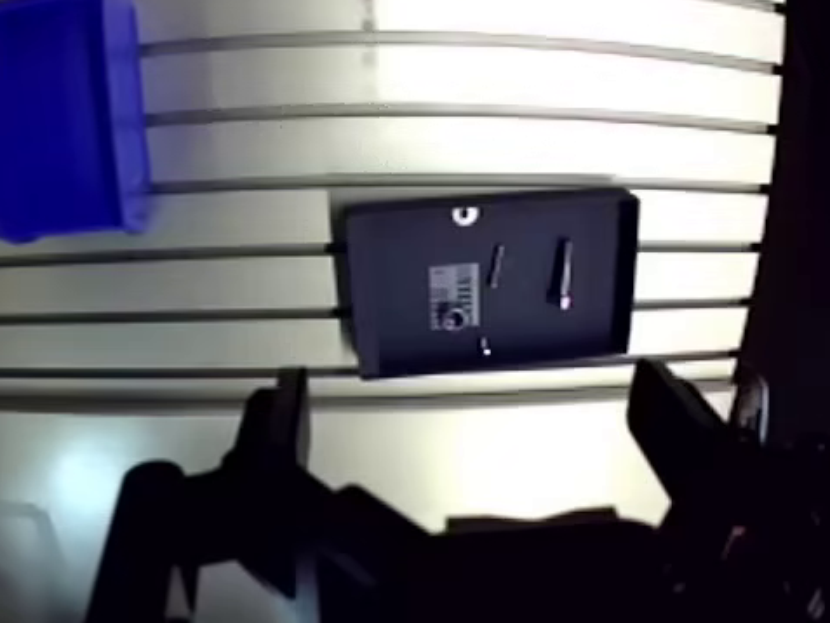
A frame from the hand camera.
Find a thinner pin. Give the pixel, then the depth in inches. (495, 265), 18.8 inches
Is there a dark flat tray in view? Reply YES or NO. YES
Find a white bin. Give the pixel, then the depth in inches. I can't spot any white bin.
